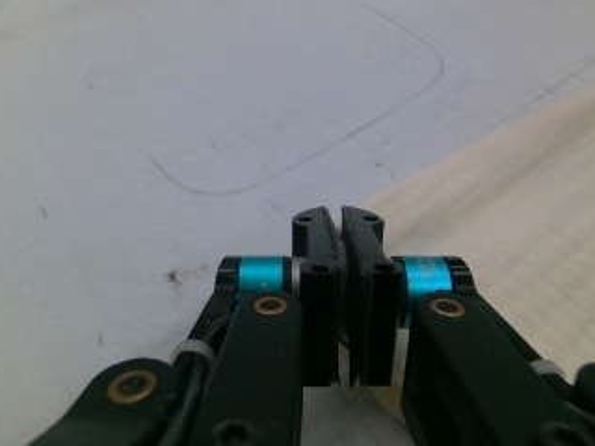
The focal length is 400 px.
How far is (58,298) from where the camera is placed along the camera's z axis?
122mm

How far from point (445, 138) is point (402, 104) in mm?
25

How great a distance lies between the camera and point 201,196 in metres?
0.145

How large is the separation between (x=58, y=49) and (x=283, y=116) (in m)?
0.125

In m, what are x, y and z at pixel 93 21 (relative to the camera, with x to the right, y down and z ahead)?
(-0.110, -0.109, 0.215)

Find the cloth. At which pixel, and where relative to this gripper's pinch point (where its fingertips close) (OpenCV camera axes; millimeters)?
(569, 214), offset (86, -9, 29)

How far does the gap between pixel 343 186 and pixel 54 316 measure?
0.102 m

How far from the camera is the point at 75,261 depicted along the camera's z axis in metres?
0.129

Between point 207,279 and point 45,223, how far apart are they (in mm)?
63

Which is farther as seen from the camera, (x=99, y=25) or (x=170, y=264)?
(x=99, y=25)

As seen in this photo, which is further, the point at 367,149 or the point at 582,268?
the point at 367,149

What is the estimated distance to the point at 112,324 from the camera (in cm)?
11.7

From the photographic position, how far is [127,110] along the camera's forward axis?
0.172 m

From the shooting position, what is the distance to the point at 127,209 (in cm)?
14.1

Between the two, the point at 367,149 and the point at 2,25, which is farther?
the point at 2,25

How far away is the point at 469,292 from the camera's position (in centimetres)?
8.0

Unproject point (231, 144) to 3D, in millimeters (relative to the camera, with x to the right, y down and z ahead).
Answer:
(-26, -32, 160)

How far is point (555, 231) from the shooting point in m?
0.137
